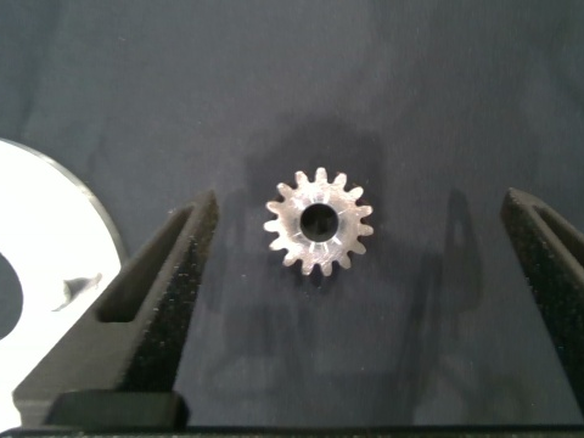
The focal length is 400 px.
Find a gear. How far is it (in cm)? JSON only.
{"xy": [330, 212], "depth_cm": 17.1}
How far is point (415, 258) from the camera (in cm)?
17.9
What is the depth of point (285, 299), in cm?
18.2
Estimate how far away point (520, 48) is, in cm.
16.6
